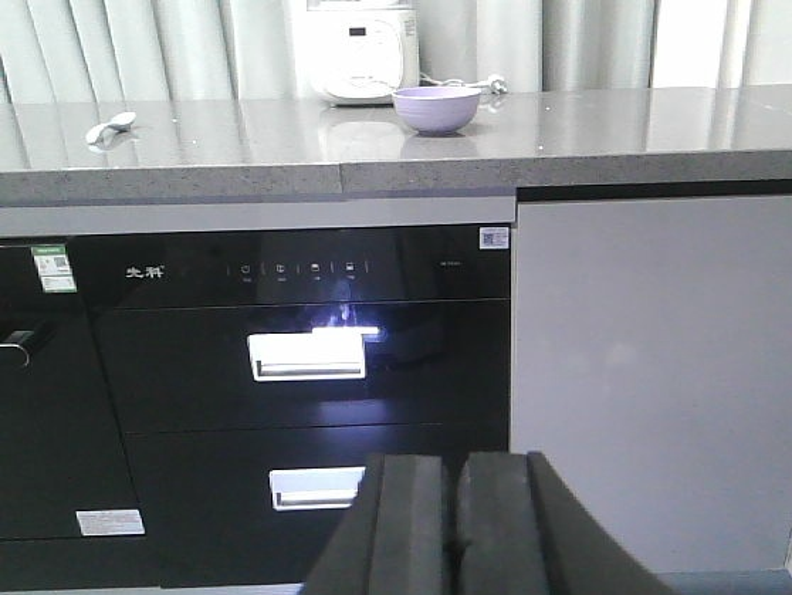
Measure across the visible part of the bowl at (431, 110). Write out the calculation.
Physical span ≈ 11.6 cm
Edges: (396, 110), (476, 110)
Apparent span = 476 − 396 = 80 px
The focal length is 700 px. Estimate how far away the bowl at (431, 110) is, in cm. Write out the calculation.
Distance from the camera = focal length × physical span / apparent span = 700 × 11.6 / 80 = 101.5 cm
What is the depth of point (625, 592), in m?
0.076
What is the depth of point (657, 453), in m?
1.114
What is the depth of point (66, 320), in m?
0.994
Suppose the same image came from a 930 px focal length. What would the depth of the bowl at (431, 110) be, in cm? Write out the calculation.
Distance from the camera = focal length × physical span / apparent span = 930 × 11.6 / 80 = 134.8 cm
